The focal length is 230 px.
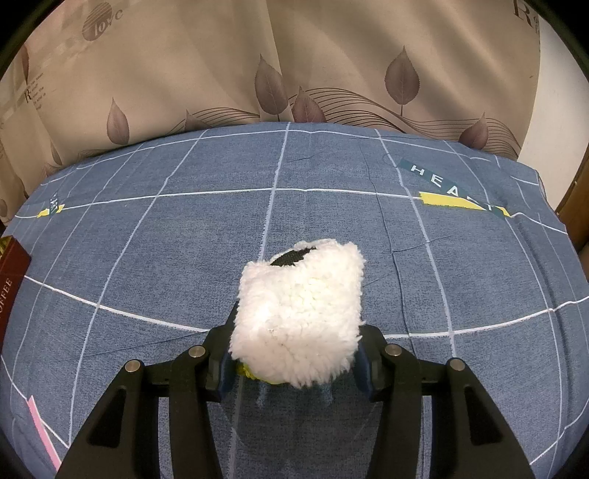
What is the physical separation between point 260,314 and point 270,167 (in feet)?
0.56

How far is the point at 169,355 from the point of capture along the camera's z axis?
10.4cm

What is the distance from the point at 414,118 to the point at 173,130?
0.37 meters

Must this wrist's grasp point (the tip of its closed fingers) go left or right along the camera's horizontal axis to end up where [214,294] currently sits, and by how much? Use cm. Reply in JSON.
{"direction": "left", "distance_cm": 4.9}

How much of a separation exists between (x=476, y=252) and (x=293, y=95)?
0.939 ft

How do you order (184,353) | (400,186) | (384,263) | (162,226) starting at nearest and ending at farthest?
(184,353) → (384,263) → (162,226) → (400,186)

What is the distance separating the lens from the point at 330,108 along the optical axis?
0.28 meters

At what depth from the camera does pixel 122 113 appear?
241mm

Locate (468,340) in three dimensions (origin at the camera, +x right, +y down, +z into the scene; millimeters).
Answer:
(109, 56, 102)

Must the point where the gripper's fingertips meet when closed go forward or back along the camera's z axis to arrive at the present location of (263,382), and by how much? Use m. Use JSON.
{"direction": "back", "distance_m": 0.032}

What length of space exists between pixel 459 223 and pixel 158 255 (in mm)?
252

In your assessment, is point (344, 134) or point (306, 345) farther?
point (344, 134)

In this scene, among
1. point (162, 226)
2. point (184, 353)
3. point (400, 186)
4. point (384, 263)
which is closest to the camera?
point (184, 353)

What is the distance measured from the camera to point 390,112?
0.887 ft

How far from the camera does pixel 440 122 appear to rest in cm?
25.8

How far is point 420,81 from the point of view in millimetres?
214

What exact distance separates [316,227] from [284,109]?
216 millimetres

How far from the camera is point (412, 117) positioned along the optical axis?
268 millimetres

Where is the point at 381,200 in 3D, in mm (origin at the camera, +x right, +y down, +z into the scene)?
(75, -41, 179)

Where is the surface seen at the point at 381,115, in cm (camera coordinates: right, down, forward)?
(13.2, -20.1, 27.6)

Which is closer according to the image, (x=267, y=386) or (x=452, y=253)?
(x=267, y=386)

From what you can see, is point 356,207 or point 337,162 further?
point 337,162

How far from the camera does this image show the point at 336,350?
0.250ft

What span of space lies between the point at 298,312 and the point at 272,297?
1.1 cm

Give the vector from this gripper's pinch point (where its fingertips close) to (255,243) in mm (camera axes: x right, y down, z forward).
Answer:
(-27, -41, 24)

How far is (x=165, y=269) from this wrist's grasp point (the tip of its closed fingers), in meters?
0.10

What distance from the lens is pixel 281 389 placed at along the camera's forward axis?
0.10 metres
